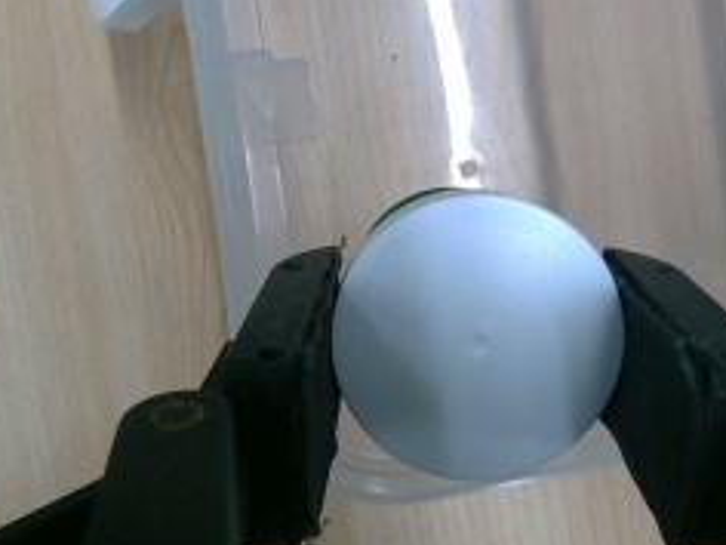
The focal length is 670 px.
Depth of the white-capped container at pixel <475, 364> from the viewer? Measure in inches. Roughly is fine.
From where the picture was taken, the white-capped container at pixel <475, 364> is about 4 in away.
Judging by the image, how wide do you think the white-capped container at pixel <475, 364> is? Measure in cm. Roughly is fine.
For the white-capped container at pixel <475, 364>, the width is 4 cm.
